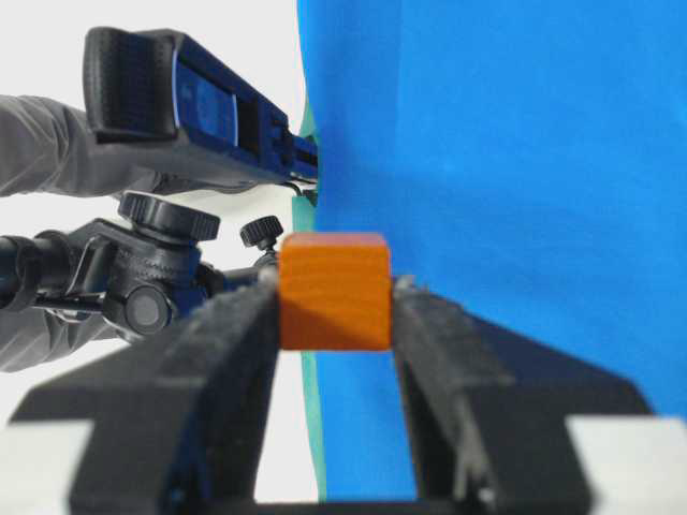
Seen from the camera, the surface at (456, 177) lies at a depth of 40.9 centimeters.
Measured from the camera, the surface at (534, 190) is 40.0 centimeters away.
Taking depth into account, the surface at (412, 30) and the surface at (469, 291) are 15.8 centimeters apart.
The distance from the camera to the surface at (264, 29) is 98.4 centimeters.
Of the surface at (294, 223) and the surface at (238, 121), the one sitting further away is the surface at (294, 223).
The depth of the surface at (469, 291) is 41.0 centimeters.
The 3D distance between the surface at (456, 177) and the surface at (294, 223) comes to 9.9 centimeters.
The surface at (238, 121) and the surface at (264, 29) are 78.8 centimeters apart.
